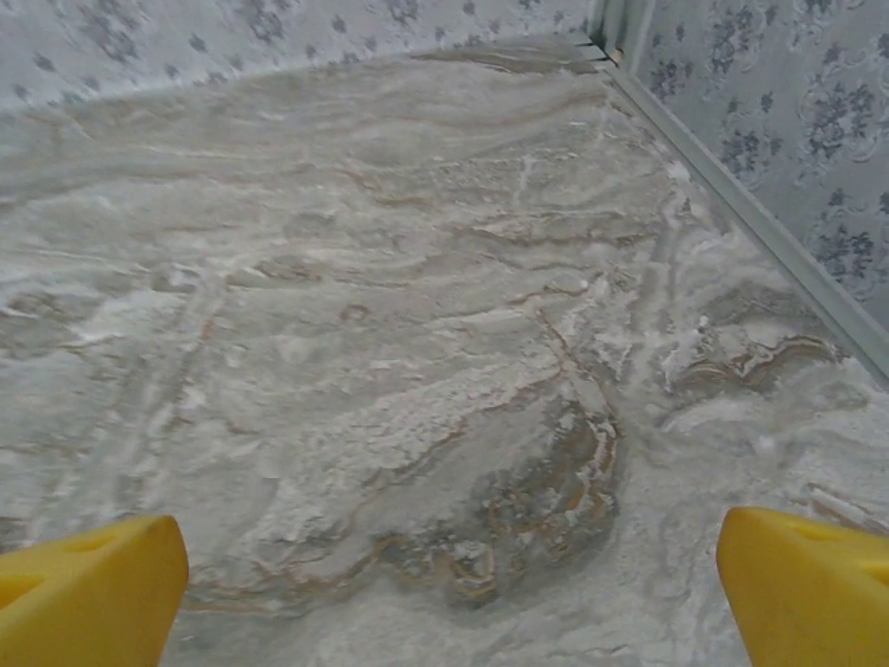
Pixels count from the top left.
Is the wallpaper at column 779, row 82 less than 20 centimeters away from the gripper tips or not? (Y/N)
N
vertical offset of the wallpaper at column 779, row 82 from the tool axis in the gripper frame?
7.1 centimeters up
